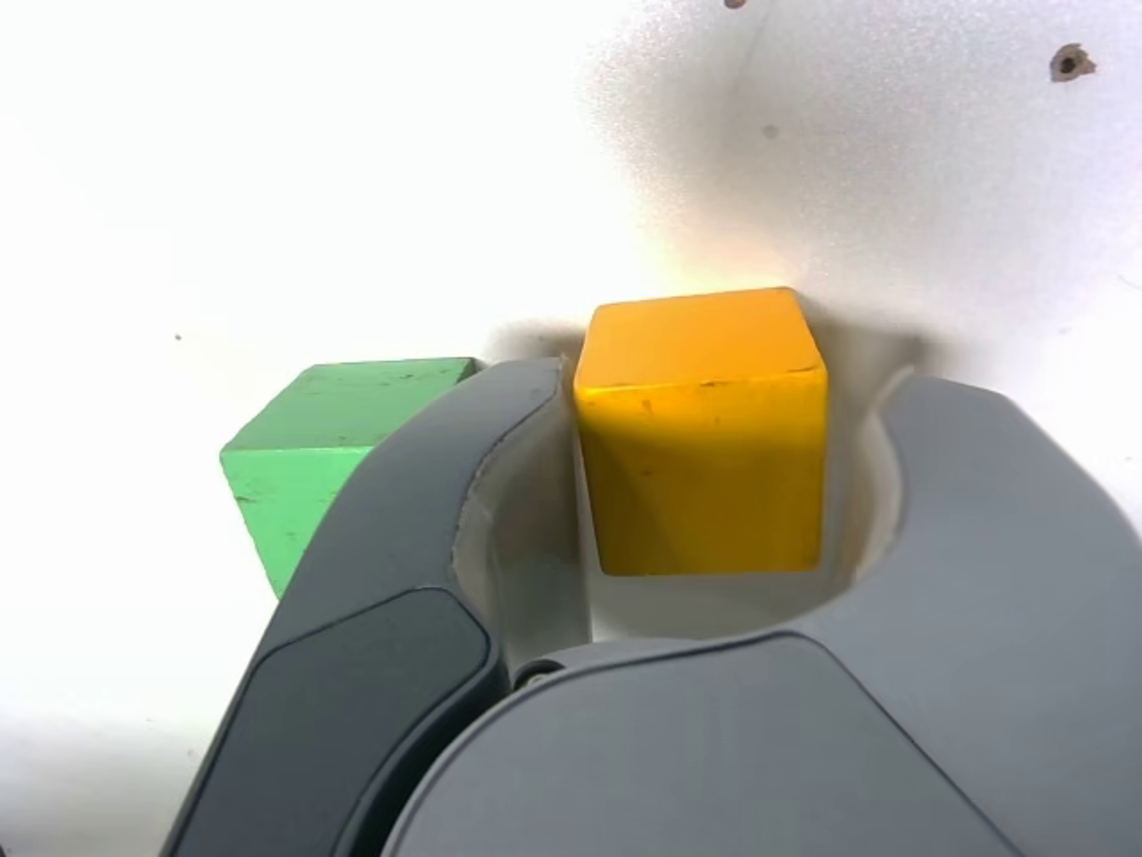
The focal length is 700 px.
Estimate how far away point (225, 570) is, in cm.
20.1
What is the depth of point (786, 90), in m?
0.122
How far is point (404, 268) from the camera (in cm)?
14.8
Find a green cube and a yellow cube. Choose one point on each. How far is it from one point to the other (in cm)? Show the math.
Green cube: at (295, 454), depth ≈ 12.6 cm
Yellow cube: at (703, 388), depth ≈ 10.8 cm
Gap across the image ≈ 7.1 cm
Depth gap = 12.6 − 10.8 = 1.8 cm
Straight-line distance = √(gap across the image² + depth gap²) = √(7.1² + 1.8²) = 7.3 cm
